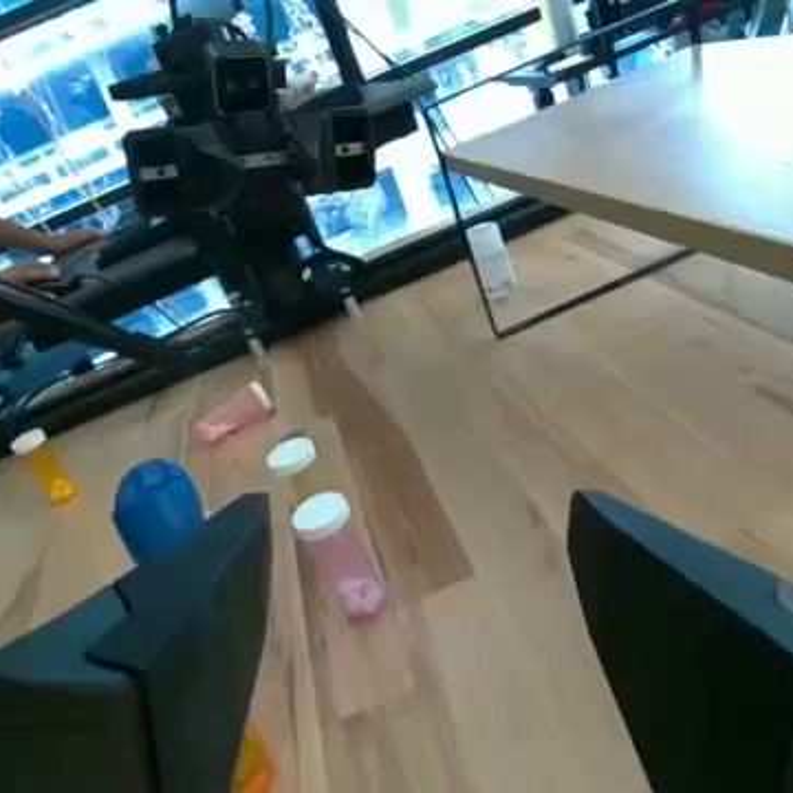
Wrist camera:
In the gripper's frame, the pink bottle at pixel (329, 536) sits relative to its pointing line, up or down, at 4.5 inches down.
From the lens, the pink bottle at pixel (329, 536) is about 12.6 inches away.
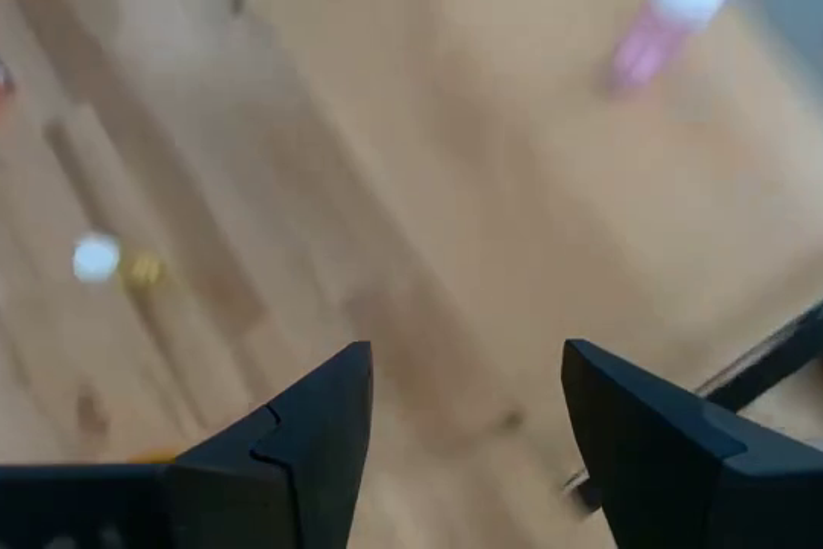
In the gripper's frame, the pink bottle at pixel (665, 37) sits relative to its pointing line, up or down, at 3.0 inches up.
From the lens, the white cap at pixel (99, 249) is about 12.4 inches away.
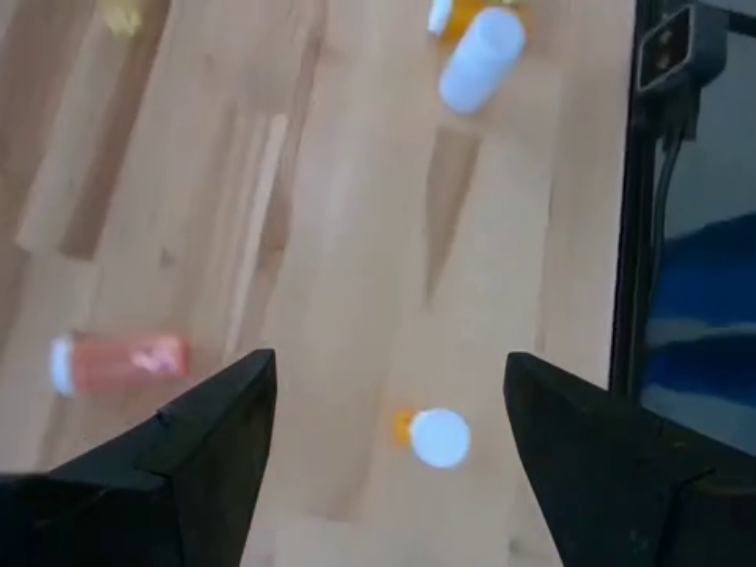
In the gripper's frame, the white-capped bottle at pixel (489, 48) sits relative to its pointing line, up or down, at 3.3 inches up.
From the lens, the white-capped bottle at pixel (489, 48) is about 11.0 inches away.
